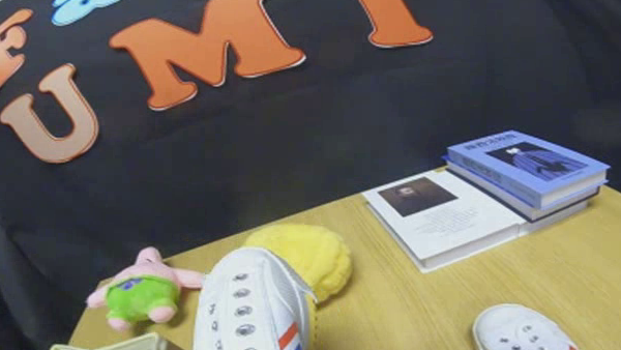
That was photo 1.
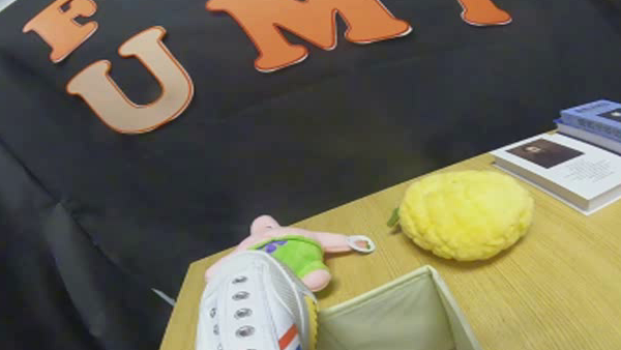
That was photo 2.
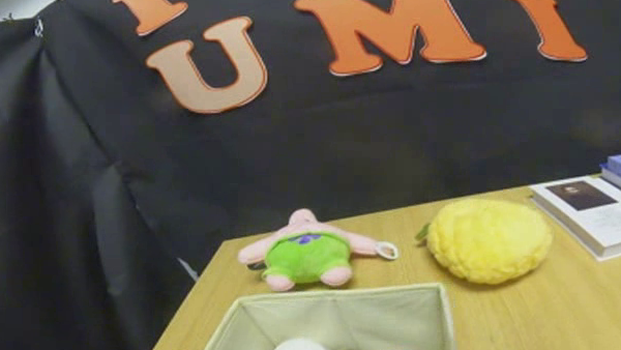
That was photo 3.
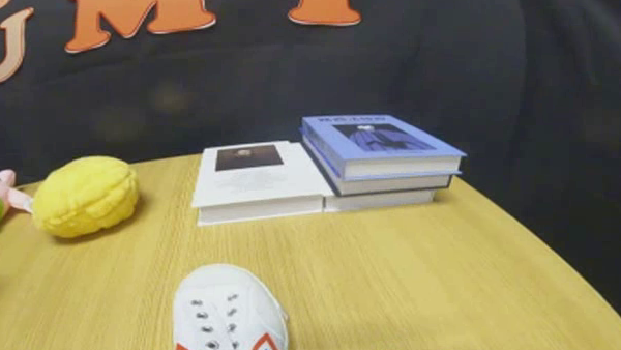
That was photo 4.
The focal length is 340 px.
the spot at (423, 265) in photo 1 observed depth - 42.5 cm.
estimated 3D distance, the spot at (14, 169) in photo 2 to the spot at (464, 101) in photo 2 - 119.1 cm.
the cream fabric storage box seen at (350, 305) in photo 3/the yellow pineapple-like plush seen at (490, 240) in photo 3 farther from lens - The yellow pineapple-like plush.
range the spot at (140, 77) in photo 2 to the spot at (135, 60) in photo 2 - 5.2 cm.
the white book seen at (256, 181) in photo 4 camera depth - 46.5 cm.
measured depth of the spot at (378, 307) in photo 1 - 39.1 cm.
